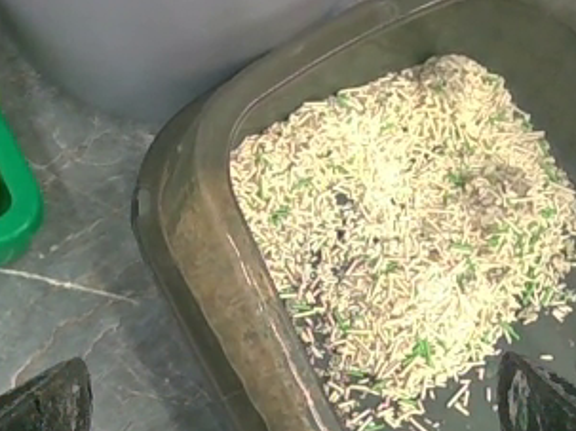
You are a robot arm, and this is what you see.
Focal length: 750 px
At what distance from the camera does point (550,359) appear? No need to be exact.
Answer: Around 15in.
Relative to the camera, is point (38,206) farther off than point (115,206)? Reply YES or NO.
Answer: NO.
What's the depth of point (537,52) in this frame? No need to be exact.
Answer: 16in or so.
